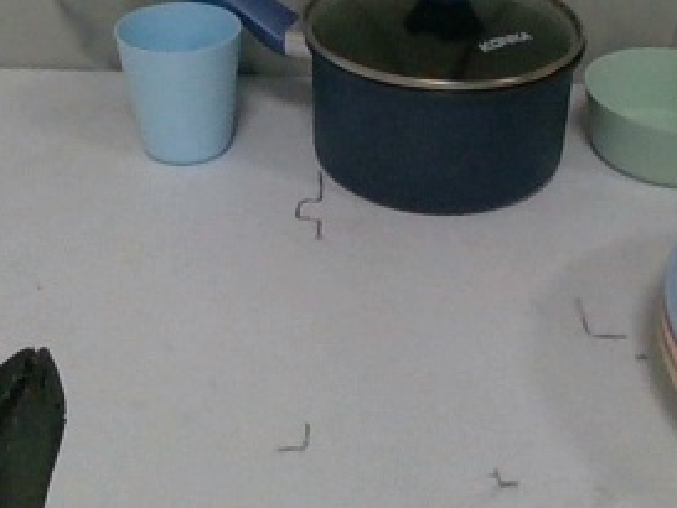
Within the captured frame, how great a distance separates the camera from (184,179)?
60.9 cm

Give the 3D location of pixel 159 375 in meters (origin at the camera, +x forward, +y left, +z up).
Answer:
(0.472, 0.083, -0.056)

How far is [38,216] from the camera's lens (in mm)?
576

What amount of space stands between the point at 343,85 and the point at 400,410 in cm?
19.1

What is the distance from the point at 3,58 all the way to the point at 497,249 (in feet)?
1.283

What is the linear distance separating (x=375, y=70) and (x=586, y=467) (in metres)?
0.231

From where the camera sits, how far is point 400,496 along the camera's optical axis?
41.7 centimetres

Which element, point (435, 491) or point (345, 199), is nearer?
point (435, 491)

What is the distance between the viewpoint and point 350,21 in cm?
57.9

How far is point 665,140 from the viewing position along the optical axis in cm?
58.3

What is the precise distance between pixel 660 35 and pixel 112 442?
1.504 feet

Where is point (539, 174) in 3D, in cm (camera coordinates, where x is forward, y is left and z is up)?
(59.1, -12.1, 4.8)

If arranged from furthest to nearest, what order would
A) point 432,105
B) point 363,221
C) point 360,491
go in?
point 363,221, point 432,105, point 360,491

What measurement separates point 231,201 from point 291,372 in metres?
0.153

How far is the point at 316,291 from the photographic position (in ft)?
1.715

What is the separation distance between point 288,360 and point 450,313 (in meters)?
0.088

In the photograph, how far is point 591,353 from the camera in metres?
0.488

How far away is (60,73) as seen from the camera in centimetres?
71.9

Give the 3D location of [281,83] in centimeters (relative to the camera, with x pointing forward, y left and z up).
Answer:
(71.1, 4.1, 12.5)

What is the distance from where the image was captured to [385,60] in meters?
0.539

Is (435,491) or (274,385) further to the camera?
(274,385)

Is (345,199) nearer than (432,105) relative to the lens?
No

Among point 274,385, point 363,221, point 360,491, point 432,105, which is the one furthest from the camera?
point 363,221
